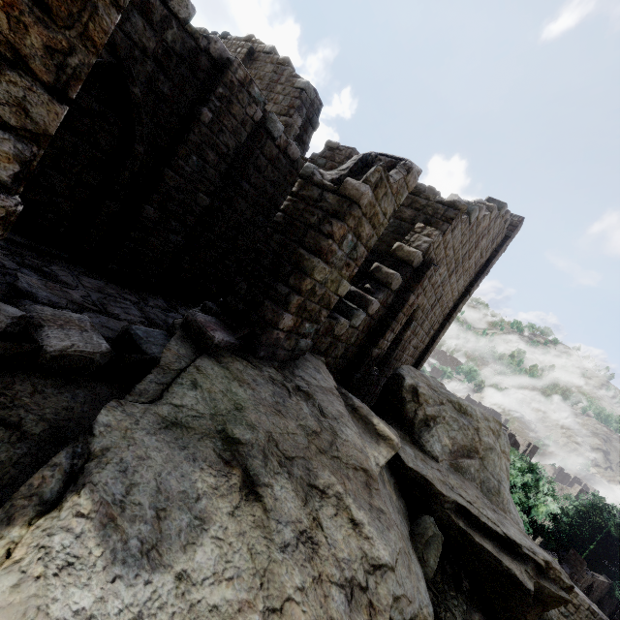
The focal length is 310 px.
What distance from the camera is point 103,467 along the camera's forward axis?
6.72 ft

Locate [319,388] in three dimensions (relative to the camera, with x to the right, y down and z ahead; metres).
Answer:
(0.16, 1.36, 5.32)

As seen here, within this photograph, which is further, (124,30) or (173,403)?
(124,30)

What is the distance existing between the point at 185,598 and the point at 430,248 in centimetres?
950

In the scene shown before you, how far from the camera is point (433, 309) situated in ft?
47.6

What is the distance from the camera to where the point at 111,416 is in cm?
247

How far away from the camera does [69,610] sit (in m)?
1.36

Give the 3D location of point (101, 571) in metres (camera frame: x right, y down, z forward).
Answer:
(-1.05, 1.31, 1.56)

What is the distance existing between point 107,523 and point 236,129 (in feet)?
28.3

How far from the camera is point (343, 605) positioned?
7.57 ft

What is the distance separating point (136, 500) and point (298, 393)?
2896 millimetres

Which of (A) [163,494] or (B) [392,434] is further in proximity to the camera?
(B) [392,434]

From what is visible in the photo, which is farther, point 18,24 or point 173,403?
point 173,403

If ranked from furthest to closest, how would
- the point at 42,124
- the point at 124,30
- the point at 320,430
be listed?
the point at 124,30 > the point at 320,430 > the point at 42,124

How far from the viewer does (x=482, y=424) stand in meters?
11.0

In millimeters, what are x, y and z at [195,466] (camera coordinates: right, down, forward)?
(-931, 1269, 2514)

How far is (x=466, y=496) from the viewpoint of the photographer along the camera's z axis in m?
7.91

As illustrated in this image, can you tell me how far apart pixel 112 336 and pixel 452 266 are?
12.3m

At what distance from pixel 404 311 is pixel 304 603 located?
8451 mm

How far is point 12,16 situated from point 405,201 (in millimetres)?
10323

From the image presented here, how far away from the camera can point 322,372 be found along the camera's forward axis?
6.16 m

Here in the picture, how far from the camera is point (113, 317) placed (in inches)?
233

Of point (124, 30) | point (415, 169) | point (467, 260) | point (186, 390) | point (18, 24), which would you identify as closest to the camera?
point (18, 24)
